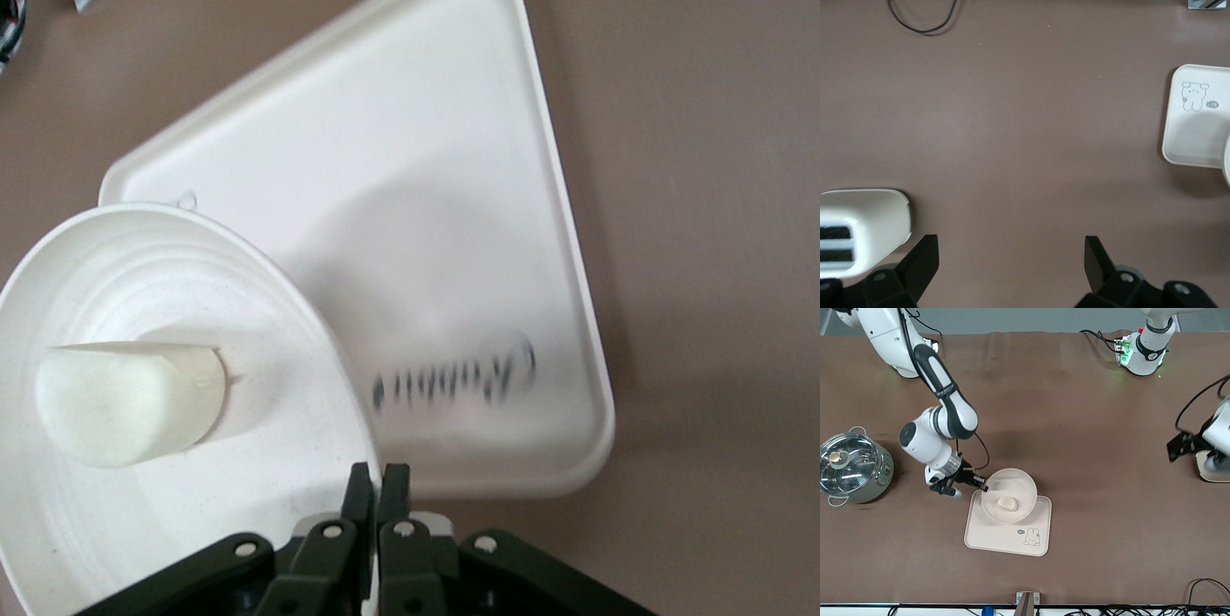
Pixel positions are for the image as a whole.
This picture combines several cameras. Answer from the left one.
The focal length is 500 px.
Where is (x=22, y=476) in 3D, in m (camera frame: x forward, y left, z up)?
(0.210, 0.167, -0.071)

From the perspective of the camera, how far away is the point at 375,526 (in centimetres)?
13.1

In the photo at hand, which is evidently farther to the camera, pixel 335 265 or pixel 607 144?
pixel 335 265

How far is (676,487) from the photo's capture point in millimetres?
187

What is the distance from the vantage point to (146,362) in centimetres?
16.3

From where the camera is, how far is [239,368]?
0.614ft

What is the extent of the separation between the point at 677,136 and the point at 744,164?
0.02 metres

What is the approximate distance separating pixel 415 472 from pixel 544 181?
0.15 m

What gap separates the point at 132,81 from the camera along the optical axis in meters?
0.34

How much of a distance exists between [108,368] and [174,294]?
3.6 centimetres

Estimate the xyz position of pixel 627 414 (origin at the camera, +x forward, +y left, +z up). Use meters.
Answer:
(0.193, -0.084, -0.041)

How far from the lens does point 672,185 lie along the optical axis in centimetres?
18.1

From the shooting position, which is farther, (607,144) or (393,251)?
(393,251)

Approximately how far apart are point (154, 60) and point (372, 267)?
0.738 feet

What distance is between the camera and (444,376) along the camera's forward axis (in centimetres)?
23.0

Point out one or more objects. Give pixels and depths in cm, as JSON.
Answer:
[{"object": "tray", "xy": [423, 218], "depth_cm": 23.0}, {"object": "small cream bun", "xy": [126, 401], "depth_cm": 16.4}, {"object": "round cream plate", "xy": [257, 301], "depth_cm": 17.7}]

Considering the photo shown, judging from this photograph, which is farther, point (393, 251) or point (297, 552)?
point (393, 251)

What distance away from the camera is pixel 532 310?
0.21 metres
